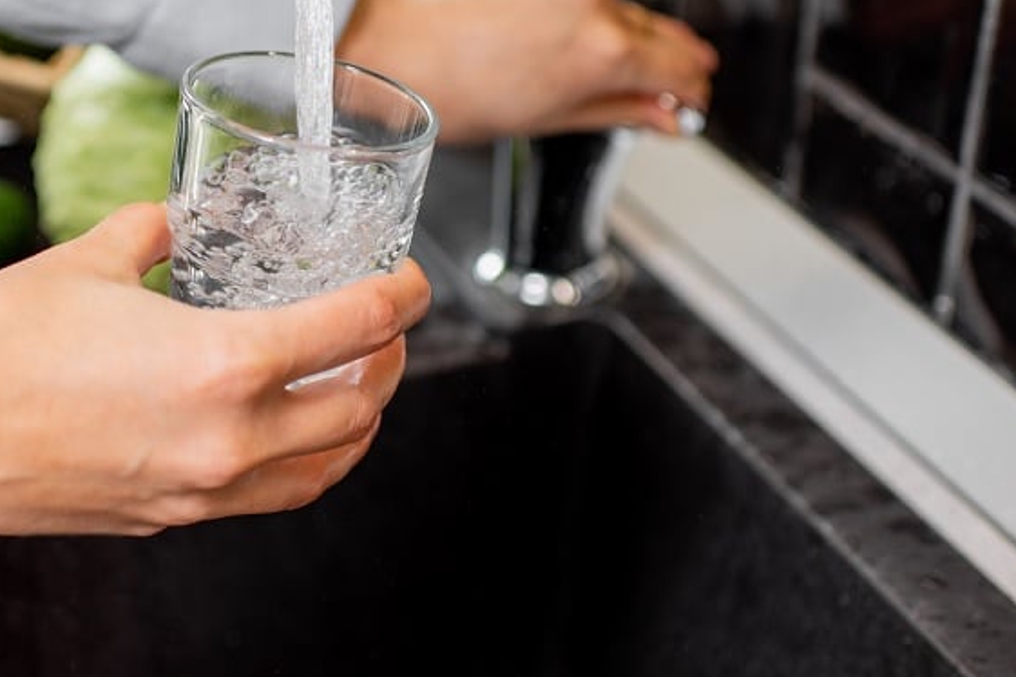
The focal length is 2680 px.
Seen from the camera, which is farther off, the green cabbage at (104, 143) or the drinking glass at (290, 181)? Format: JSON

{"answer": "green cabbage"}

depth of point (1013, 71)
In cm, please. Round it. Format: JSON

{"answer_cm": 101}

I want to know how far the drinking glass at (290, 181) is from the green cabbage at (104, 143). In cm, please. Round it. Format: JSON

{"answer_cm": 27}

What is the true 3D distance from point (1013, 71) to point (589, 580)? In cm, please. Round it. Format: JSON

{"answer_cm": 29}

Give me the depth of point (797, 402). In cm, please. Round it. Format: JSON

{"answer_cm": 107}

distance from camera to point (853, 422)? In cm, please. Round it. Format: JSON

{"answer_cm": 106}

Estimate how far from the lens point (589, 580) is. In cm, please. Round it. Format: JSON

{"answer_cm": 116}

